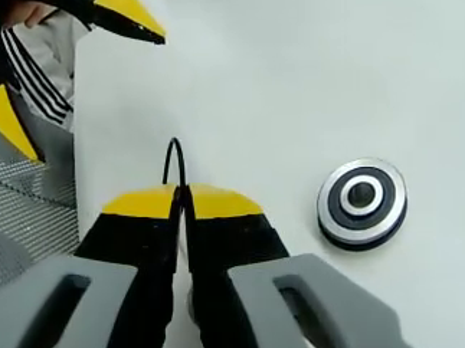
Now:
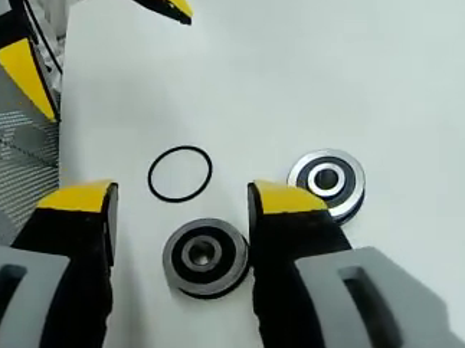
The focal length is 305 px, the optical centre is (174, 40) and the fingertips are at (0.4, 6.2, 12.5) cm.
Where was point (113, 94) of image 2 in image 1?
[115, 126]
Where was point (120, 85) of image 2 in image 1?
[121, 116]
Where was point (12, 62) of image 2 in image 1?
out of view
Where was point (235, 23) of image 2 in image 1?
[238, 33]
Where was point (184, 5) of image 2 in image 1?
[155, 25]
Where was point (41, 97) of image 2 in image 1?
[23, 142]
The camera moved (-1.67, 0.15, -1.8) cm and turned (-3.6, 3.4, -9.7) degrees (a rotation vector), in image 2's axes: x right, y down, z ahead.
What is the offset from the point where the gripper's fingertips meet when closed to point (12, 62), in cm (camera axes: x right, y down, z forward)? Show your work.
Match in image 1: out of view, so can't triangulate
Depth ≈ 14.3 cm
Right of the camera ≈ -8.5 cm
Down from the camera ≈ 1.1 cm
Offset = (right, down, depth) - fingertips = (-8.5, 1.1, 14.3) - (0.4, 6.2, 12.5) = (-8.9, -5.1, 1.8) cm
If I closed now, would that point be between the fingertips? no
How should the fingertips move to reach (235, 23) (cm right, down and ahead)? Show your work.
Match in image 1: (238, 33)
Lens distortion: small
Corrected for the turn = (238, 33) rotated by (3.6, -3.4, 9.7) degrees = (221, 23)
Parallax in x = 221 - 235 = -14 px
Pixels from centre = 221 - 174 = 47 px
Depth = (focal length × move right - pixels from centre × move ahead) / parallax = (305 × (-1.67) - 47 × (-1.8)) / (-14) = (-509.35 - (-84.6)) / (-14) = -424.75 / (-14) = 30.3 cm
Right of the camera = (x - centre x) × depth / focal length = (235 - 174) × 30.3 / 305 = 6.1 cm
Down from the camera = (y - centre y) × depth / focal length = (23 - 40) × 30.3 / 305 = -1.7 cm
Offset = (right, down, depth) - fingertips = (6.1, -1.7, 30.3) - (0.4, 6.2, 12.5) = (5.7, -7.9, 17.8) cm
If I closed now, would that point be between the fingertips? no
